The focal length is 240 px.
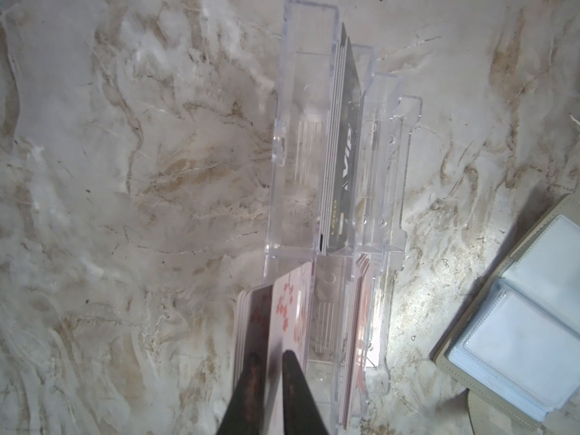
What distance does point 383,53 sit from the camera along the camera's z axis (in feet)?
0.654

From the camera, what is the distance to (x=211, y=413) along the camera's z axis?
7.91 inches

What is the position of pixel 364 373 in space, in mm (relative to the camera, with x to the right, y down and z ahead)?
(61, 122, 206)

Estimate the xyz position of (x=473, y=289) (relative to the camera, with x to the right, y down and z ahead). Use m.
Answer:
(0.150, 0.056, 0.212)

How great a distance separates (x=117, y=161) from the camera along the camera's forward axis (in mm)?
189

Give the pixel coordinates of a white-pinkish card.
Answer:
[290,301]

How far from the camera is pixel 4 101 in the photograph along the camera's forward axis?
0.181 metres

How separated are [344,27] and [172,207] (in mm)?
189

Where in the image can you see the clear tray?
[379,150]

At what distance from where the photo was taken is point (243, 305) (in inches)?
3.48

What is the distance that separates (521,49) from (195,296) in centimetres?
31.4

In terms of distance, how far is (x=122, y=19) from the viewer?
0.186 m

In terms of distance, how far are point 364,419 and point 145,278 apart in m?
0.217

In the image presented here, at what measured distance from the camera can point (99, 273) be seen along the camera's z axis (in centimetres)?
19.1

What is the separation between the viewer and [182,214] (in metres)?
0.193

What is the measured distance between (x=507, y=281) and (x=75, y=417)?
1.234ft
